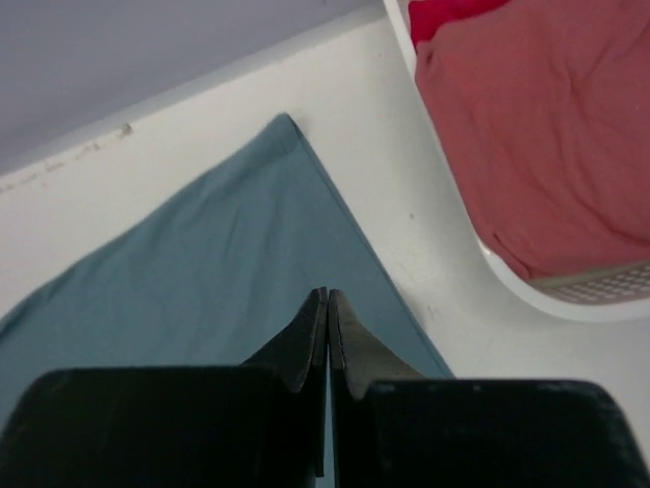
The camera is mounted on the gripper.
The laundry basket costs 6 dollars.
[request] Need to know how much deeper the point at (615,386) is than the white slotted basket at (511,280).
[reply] About 5.8 centimetres
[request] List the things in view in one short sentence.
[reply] A blue-grey cloth, reddish fabric in a white basket, a pale surface and a dark gripper are in view.
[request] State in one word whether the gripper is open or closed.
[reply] Closed
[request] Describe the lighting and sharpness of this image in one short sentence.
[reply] The image is dimly lit and slightly soft.
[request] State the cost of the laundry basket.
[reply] 6 dollars
